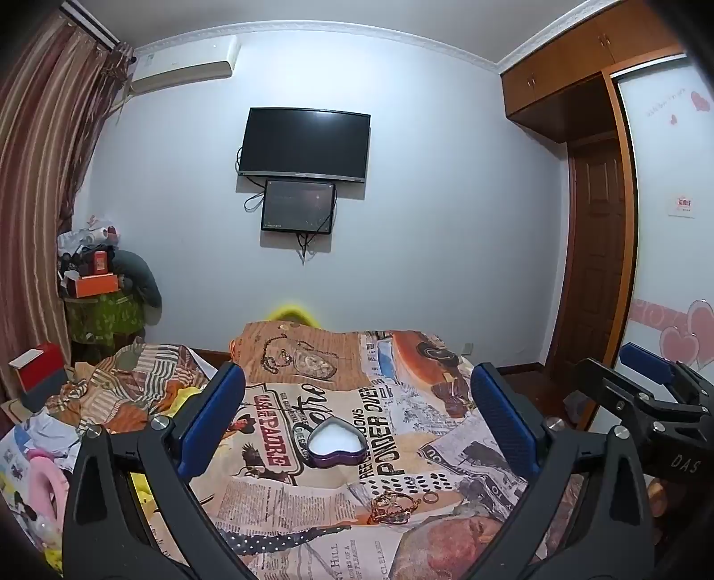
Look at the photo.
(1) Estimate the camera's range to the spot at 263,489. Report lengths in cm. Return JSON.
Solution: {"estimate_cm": 29.3}
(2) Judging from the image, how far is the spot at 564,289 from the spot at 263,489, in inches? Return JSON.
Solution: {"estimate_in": 93.6}
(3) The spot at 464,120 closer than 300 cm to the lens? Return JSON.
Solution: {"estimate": true}
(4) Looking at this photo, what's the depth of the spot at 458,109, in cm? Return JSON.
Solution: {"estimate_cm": 154.1}
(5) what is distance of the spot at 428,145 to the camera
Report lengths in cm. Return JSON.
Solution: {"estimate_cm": 155.7}
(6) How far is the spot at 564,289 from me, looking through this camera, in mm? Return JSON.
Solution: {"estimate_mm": 1783}
